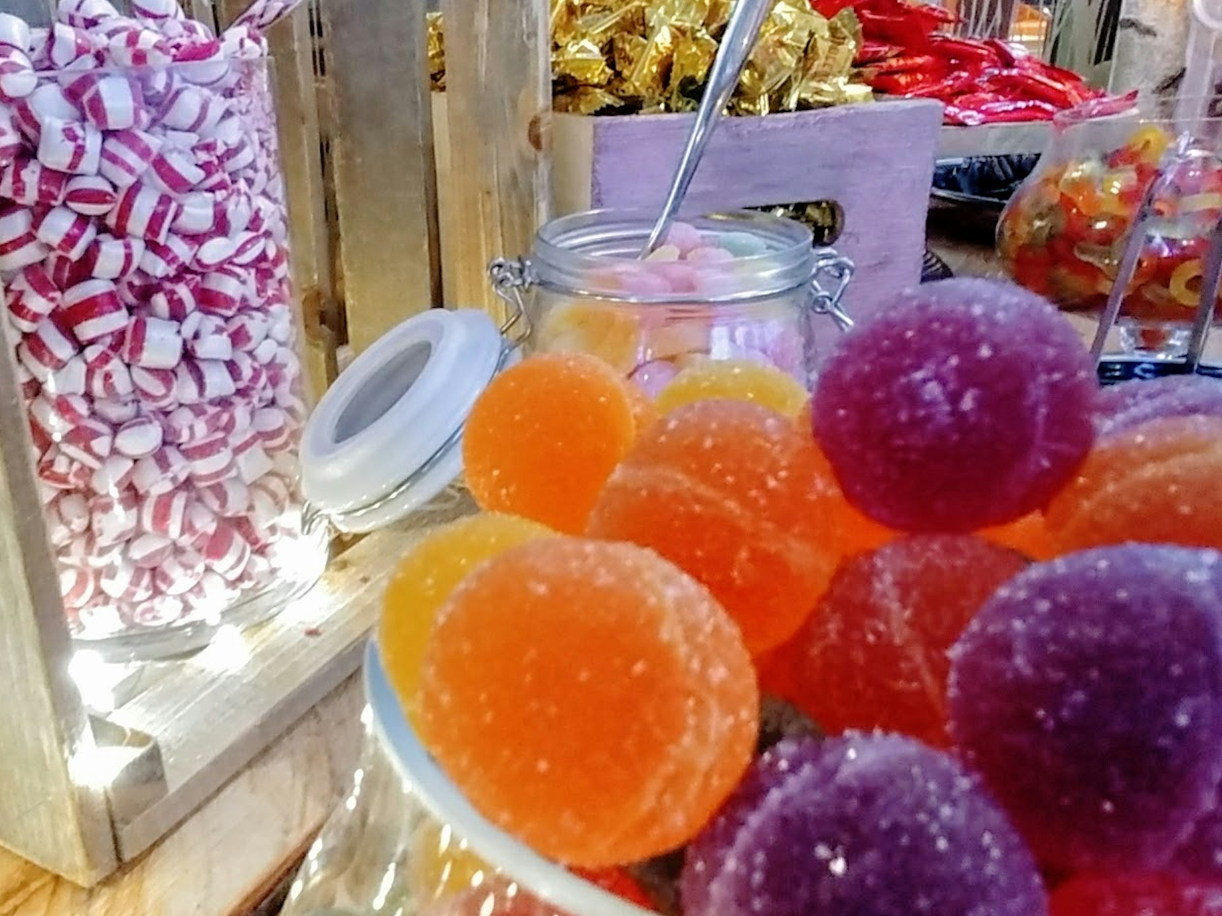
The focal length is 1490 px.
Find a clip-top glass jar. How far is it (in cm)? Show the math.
Position in the image: (677, 290)
Edges: (497, 288), (842, 296)
Size in the image = √((842 − 497)² + (296 − 288)²) = 345 px
Real size ≈ 12.8 cm
Distance = focal length × real size / size in the image = 1490 × 12.8 / 345 = 55.3 cm
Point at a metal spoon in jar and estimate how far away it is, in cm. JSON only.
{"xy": [722, 73], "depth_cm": 61.7}
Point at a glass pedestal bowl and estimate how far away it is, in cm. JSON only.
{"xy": [1186, 207], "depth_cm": 73.7}
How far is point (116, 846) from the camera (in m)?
0.477
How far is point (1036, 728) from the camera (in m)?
0.223
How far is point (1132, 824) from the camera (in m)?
0.222
